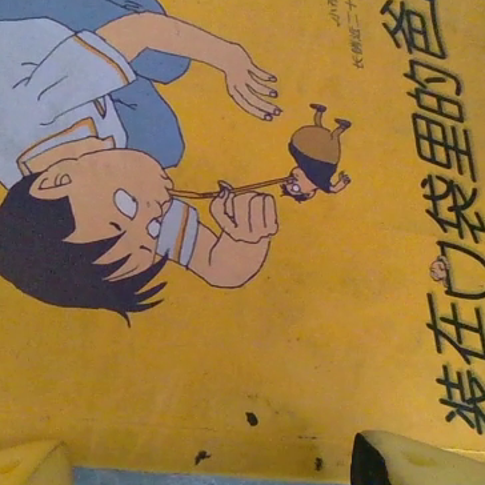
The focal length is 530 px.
<question>tcp to the yellow book seen at (227, 279) along the approach axis, how far</question>
<answer>Close to 22 mm.</answer>
<question>To get the tool pointing straight at the yellow book seen at (227, 279), which way do I go and by how much?</question>
<answer>Adjust 2 mm to the right and 25 mm up.</answer>
